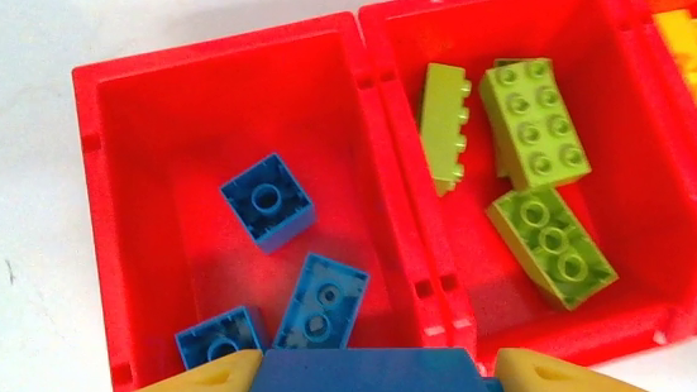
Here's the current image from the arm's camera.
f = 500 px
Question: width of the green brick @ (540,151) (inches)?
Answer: approx. 1.5 inches

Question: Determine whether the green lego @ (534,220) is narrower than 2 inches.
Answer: yes

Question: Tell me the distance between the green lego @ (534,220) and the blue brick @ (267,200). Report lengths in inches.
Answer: approx. 5.3 inches

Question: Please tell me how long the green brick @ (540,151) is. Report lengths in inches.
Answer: approx. 2.6 inches

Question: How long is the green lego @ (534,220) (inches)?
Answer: approx. 2.5 inches

